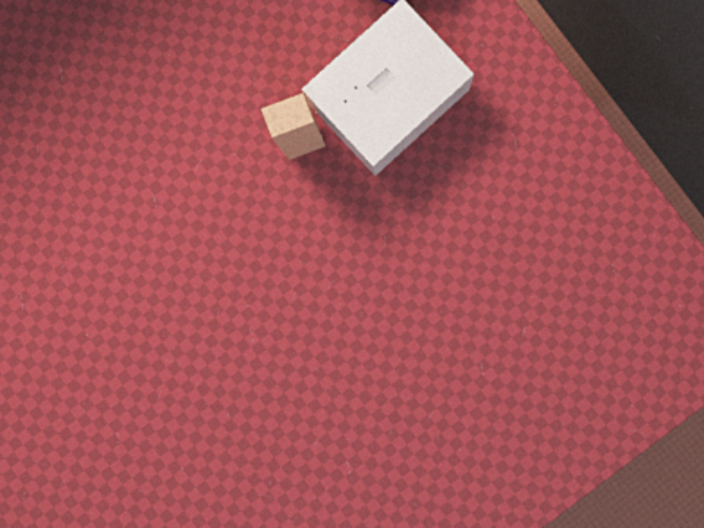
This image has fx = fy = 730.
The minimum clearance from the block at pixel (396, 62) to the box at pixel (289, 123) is 0.7 cm.
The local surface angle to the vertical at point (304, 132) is 1°.
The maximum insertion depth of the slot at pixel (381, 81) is 0.4 cm.
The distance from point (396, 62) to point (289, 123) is 15.2 cm.
